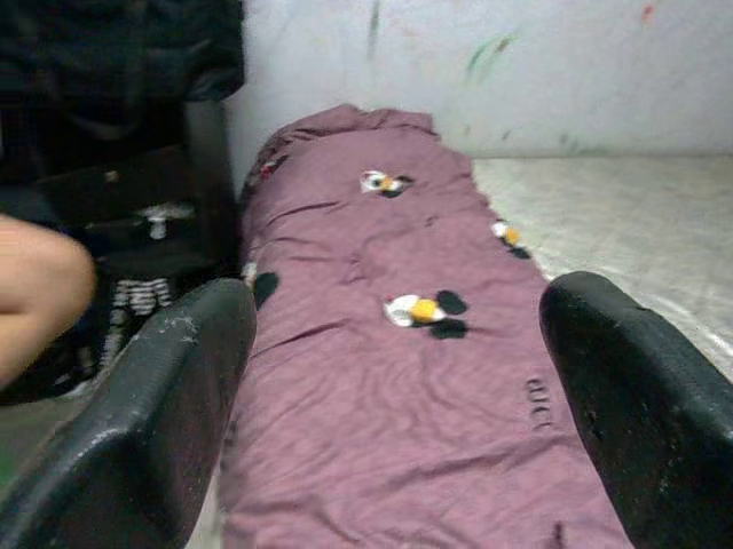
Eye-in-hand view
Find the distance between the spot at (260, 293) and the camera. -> Around 30.2 inches.
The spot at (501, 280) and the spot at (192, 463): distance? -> Around 29.3 inches.
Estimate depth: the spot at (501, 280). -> Around 30.5 inches.
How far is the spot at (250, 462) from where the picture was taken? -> Around 19.6 inches.
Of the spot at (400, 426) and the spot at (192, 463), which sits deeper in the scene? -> The spot at (400, 426).
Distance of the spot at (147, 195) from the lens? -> Around 37.5 inches.
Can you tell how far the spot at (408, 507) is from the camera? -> Around 17.1 inches.
